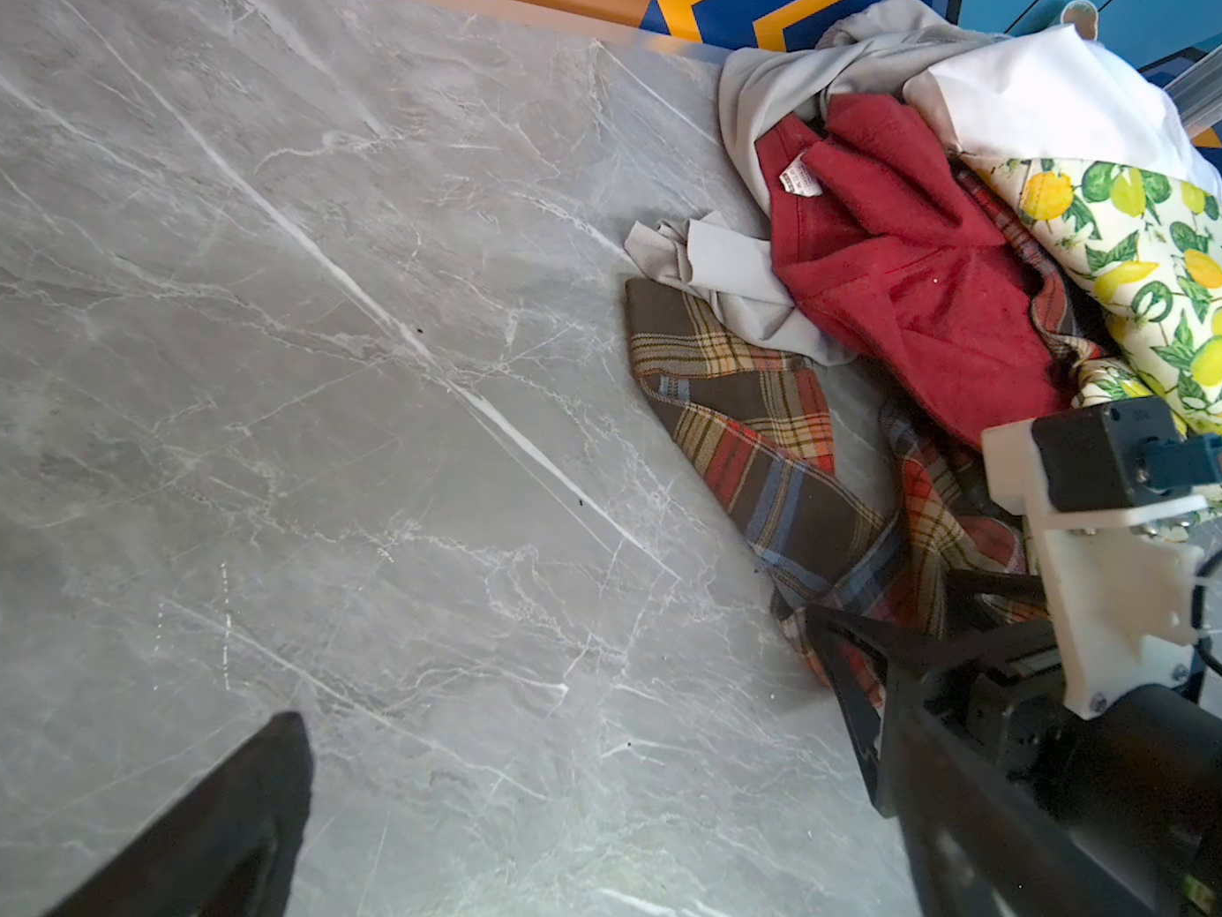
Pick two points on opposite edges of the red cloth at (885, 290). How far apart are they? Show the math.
Actual span ~ 10.3 cm
Edges: (827, 331), (989, 219)
Span in pixels = sqrt((989 - 827)**2 + (331 - 219)**2) = 197 px
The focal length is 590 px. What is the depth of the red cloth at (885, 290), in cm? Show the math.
Depth = focal length * actual span / span in pixels = 590 * 10.3 / 197 = 30.8 cm
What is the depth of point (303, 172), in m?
0.283
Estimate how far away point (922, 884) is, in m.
0.088
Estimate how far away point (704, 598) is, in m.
0.280
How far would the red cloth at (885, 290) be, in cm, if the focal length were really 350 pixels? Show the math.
Depth = focal length * actual span / span in pixels = 350 * 10.3 / 197 = 18.3 cm
